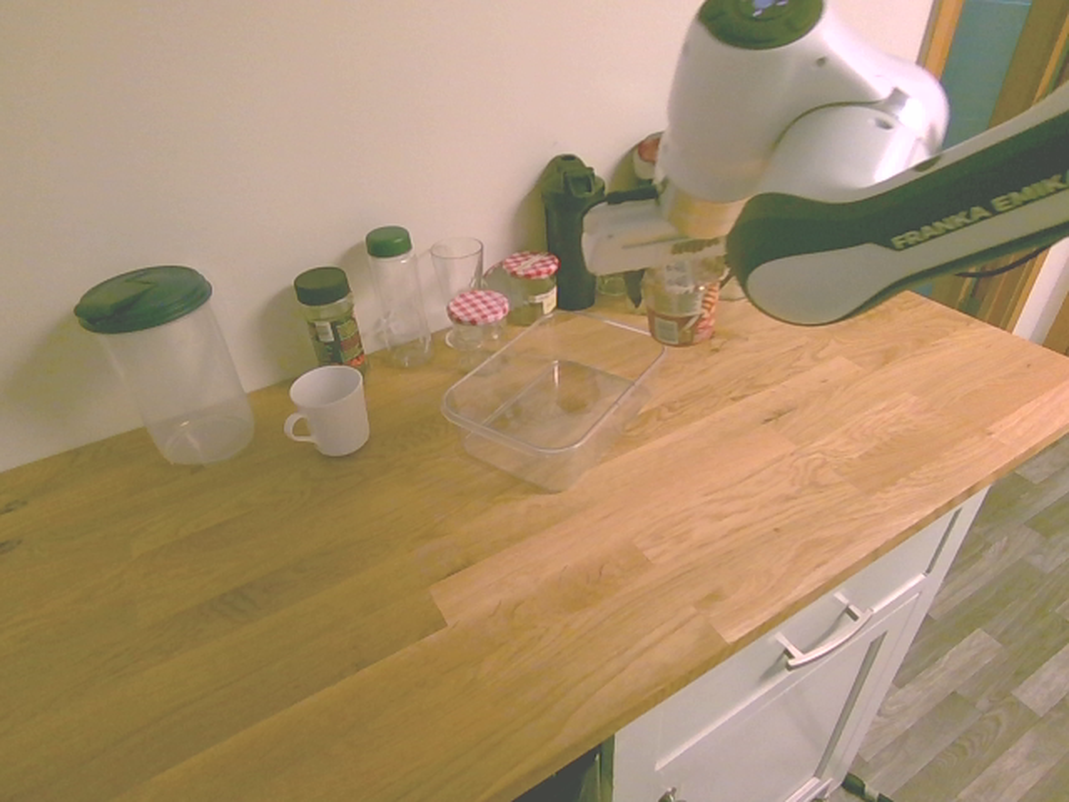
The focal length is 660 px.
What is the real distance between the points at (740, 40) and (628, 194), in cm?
16.5
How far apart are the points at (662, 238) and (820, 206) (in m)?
0.212
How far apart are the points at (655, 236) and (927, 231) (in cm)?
25.9
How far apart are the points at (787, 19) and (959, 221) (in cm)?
15.3
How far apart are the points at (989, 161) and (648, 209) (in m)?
0.275
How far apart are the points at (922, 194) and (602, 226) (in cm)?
26.5
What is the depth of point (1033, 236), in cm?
31.7
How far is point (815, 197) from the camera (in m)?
0.374
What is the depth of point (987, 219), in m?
0.317
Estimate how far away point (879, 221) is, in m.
0.343
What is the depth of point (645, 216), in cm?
54.5
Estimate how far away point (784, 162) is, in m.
0.407
